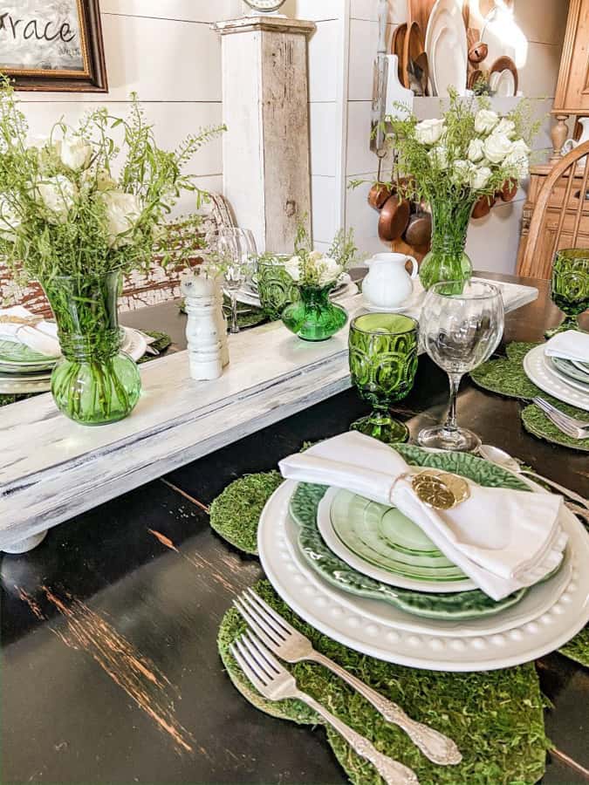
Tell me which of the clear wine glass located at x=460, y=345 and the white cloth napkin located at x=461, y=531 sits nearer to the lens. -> white cloth napkin
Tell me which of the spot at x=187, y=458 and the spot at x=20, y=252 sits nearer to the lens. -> spot at x=20, y=252
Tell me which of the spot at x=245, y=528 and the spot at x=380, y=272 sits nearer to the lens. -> spot at x=245, y=528
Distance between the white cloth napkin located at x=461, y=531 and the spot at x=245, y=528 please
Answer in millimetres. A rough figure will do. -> 203
